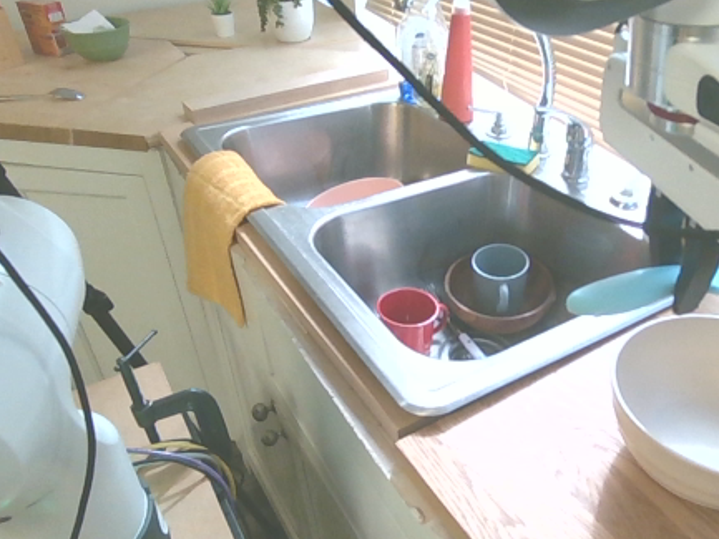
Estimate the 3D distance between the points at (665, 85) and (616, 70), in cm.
10.2
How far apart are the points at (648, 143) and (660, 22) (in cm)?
10.9
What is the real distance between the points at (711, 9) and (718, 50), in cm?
2.0
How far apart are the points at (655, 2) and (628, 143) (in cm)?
16.9
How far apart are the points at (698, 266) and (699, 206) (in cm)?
6.5
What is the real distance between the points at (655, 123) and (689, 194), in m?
0.055
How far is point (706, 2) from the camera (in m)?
0.325
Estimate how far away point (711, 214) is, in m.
0.393
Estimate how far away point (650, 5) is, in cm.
30.8
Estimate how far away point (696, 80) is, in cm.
33.9
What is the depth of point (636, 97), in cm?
44.4
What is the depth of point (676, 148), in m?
0.409
